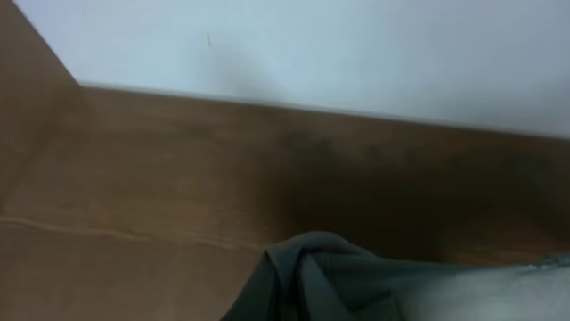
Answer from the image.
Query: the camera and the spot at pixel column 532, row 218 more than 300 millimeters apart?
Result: Yes.
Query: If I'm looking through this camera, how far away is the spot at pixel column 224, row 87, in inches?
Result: 26.5 inches.
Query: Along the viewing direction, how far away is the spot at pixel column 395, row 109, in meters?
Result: 0.683 meters.
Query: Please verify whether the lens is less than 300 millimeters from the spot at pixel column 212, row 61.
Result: No.
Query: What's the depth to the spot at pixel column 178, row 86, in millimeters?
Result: 683 millimeters.
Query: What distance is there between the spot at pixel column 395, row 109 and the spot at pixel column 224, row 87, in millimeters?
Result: 405 millimeters.
